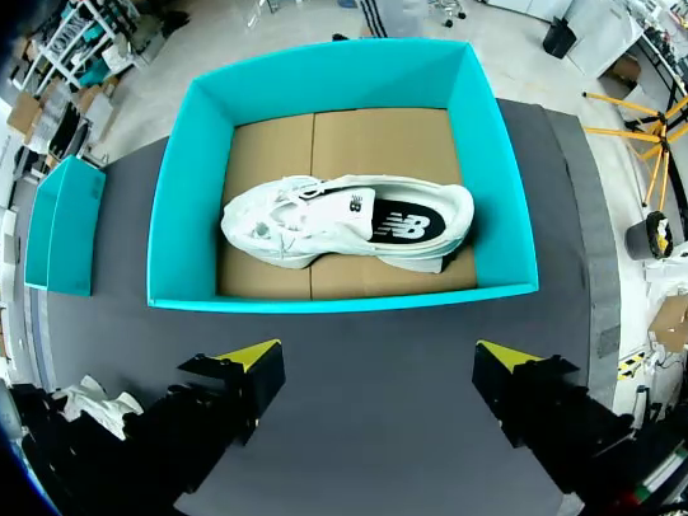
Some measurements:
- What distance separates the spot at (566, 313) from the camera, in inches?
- Roughly 11.3 inches.
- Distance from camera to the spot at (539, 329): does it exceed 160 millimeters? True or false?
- True.
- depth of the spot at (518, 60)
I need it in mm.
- Roughly 1183 millimeters.
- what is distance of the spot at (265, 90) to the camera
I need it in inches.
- Roughly 12.3 inches.
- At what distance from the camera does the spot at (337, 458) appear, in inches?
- Roughly 12.0 inches.
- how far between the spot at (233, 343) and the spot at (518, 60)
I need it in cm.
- Roughly 218.4 centimeters.
